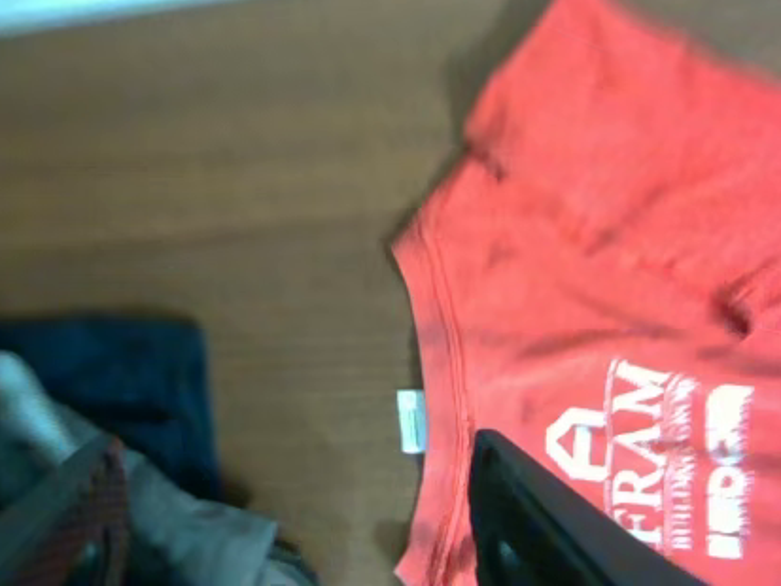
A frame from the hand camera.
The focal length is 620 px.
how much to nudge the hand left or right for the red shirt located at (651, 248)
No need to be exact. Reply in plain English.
In the left-right direction, the red shirt located at (651, 248) is displaced from the claw by 8 inches to the right.
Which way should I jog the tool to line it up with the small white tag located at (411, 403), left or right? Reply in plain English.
The small white tag located at (411, 403) lies to the gripper's right.
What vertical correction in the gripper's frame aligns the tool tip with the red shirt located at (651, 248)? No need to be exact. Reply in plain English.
The TCP, moving up or down in the gripper's frame to center on the red shirt located at (651, 248), needs to go 3 inches down.
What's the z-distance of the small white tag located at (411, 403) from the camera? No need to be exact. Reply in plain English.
The small white tag located at (411, 403) is at a depth of 13 inches.
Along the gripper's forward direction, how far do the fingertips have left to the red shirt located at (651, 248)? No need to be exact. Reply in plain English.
Measured along the approach axis, the fingertips are short of the red shirt located at (651, 248) by 9 inches.
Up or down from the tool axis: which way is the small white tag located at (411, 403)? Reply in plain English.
For pointing at the small white tag located at (411, 403), the required vertical shift in the tool frame is down.
